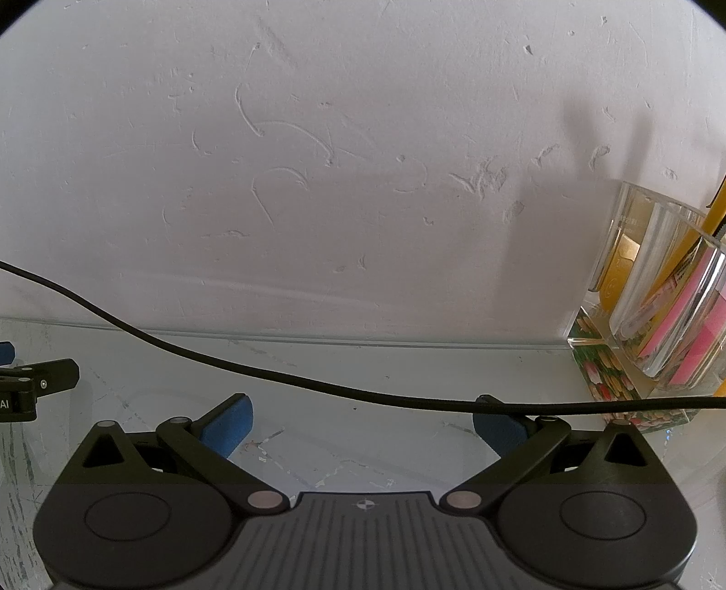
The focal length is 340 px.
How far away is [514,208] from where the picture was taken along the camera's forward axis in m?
0.31

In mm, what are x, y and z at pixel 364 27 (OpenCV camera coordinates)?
(2, -226, 220)

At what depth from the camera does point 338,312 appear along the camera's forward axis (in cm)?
38.0

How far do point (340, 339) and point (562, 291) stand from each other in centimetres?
28.2

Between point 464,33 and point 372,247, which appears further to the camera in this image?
point 372,247

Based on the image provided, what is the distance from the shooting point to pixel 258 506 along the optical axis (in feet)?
0.16

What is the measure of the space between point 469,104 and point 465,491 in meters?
0.30

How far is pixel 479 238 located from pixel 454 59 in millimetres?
179

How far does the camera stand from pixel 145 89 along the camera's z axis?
0.23 meters

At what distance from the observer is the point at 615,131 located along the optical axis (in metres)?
0.26

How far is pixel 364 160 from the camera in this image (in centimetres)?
28.7

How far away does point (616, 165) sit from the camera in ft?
0.91

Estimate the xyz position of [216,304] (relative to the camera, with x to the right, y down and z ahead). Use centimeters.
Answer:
(-17.2, 1.0, 37.2)

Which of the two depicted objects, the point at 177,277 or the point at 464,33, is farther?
the point at 177,277

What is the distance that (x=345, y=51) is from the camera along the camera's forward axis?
23.2 cm

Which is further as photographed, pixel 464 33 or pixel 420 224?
pixel 420 224

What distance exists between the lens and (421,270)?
35.2cm

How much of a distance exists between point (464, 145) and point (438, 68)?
76 mm

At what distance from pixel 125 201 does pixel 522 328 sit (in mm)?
495

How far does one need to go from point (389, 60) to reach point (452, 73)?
0.06m

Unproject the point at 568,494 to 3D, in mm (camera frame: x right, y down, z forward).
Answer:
(39, 37, 47)
